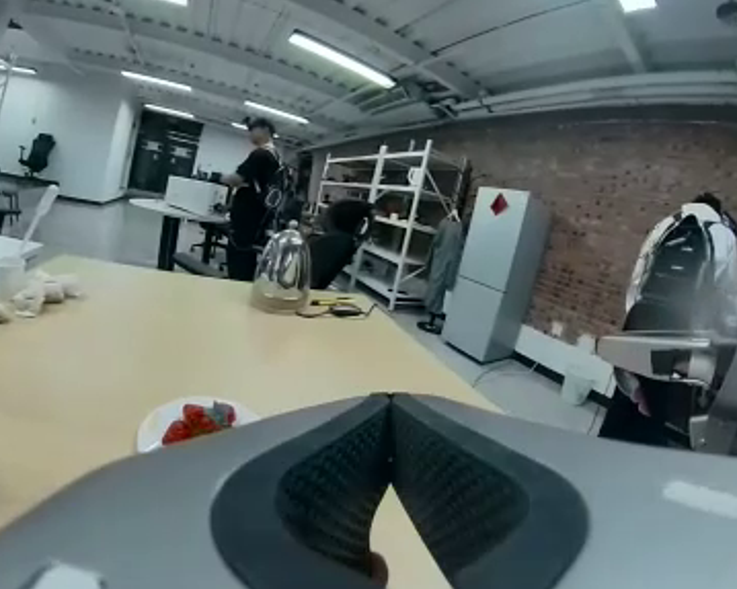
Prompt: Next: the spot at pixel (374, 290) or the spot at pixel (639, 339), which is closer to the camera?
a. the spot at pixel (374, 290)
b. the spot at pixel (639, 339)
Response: b

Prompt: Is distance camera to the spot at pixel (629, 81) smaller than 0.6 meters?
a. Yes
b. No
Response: b

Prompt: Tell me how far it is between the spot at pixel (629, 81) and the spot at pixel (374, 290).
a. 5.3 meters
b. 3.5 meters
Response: b

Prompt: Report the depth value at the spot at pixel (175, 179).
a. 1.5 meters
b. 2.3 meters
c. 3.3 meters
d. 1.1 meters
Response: b

